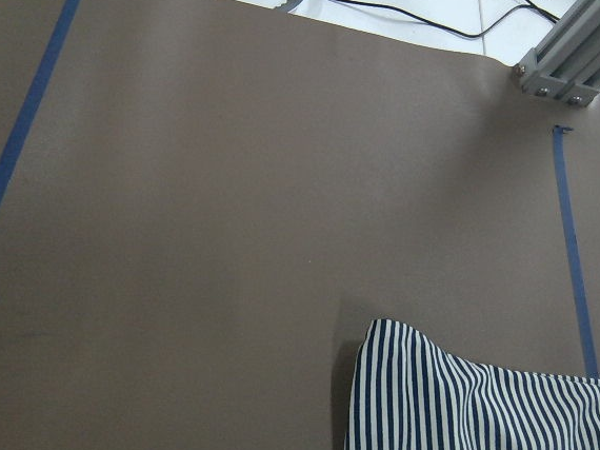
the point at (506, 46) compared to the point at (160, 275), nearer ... the point at (160, 275)
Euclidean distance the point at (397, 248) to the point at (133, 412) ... 0.192 metres
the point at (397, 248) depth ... 0.336 metres
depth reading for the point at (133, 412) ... 0.262 metres
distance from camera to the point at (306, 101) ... 0.372 metres
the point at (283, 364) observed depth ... 0.289 metres
